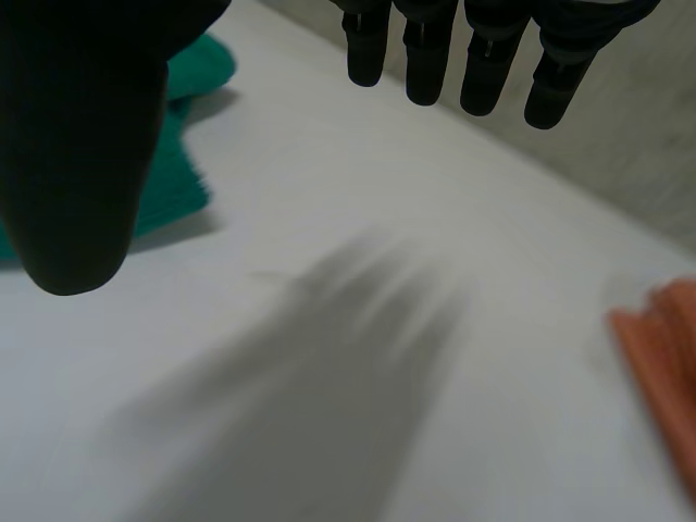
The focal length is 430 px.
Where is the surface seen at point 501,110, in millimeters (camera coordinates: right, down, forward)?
(228, -213, 617)

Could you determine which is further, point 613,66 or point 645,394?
point 613,66

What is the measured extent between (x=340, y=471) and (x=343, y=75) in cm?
53.8

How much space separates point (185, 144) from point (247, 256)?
120mm

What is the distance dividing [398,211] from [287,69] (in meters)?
0.284

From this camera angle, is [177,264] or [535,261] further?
[535,261]

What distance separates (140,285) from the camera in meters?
0.203

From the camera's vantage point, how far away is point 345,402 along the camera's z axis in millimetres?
195

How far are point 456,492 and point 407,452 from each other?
25 millimetres

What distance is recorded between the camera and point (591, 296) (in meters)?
0.360

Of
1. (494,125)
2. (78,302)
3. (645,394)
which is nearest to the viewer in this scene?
(78,302)

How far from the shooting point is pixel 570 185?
0.604 metres

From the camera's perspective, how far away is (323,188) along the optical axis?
1.090 ft

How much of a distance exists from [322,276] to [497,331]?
0.391ft

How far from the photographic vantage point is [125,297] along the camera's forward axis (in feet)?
0.641

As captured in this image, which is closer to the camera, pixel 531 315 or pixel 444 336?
pixel 444 336

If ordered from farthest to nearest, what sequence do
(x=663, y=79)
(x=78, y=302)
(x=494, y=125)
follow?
(x=494, y=125) → (x=663, y=79) → (x=78, y=302)

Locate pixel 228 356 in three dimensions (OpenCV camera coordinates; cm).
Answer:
(-5.2, 4.4, 19.2)

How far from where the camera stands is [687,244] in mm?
559

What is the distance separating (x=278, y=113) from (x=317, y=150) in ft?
0.212

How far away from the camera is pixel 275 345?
0.673ft

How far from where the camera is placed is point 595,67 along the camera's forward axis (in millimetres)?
540

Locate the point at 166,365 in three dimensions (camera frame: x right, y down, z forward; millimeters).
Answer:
(-74, 45, 178)
